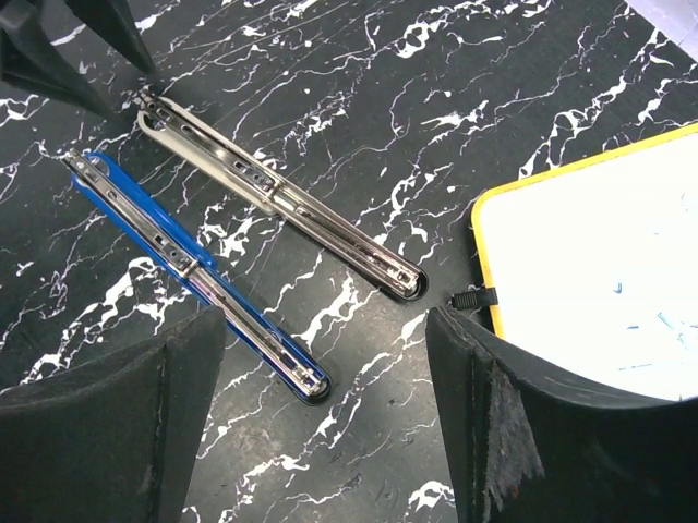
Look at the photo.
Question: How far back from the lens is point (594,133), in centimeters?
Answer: ~37.6 centimeters

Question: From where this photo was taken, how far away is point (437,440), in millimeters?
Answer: ~326 millimeters

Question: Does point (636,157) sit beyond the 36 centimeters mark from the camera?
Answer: No

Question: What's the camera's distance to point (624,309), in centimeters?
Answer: ~27.2 centimeters

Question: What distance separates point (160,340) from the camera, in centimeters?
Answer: ~10.5 centimeters

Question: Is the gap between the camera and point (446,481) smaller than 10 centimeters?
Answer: No

